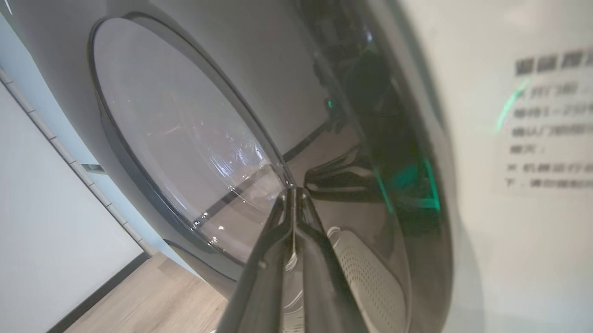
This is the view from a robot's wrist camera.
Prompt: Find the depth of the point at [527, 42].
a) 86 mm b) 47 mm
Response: b

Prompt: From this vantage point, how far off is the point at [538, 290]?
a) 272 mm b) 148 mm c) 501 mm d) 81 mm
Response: d

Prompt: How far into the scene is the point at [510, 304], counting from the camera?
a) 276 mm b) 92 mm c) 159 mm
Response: b

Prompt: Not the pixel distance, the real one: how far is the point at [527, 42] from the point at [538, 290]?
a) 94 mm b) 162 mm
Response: a

